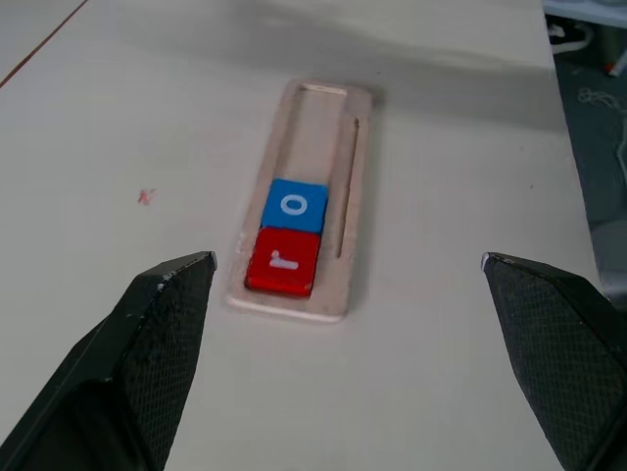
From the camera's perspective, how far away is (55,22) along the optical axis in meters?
0.285

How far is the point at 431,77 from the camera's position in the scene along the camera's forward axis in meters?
0.284

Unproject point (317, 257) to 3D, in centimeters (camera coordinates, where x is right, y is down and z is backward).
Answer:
(0.3, 1.1, -20.0)

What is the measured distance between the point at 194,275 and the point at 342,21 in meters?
0.291

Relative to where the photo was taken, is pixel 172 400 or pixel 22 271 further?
pixel 22 271

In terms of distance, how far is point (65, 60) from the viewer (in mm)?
268

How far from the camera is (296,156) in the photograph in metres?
0.234

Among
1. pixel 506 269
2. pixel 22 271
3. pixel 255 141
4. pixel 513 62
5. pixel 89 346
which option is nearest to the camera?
pixel 89 346

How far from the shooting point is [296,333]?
0.185 meters

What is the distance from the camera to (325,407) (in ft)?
0.553

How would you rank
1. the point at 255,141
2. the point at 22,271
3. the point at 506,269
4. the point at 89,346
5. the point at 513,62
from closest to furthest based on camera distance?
the point at 89,346 → the point at 506,269 → the point at 22,271 → the point at 255,141 → the point at 513,62

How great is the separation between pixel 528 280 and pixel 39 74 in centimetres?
31.7

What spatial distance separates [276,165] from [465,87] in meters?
0.158

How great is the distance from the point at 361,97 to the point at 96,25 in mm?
207

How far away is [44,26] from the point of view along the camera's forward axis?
0.926ft

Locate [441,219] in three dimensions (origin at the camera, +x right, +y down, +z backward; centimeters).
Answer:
(7.4, -1.0, -22.2)

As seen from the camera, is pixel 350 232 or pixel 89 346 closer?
pixel 89 346

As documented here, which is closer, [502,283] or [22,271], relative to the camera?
[502,283]

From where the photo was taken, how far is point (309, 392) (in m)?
0.171

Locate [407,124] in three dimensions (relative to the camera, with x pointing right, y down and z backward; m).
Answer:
(0.063, -0.075, -0.258)

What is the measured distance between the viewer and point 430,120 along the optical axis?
0.262 m

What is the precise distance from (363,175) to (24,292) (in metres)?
0.189

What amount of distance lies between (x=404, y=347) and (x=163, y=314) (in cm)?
13.9
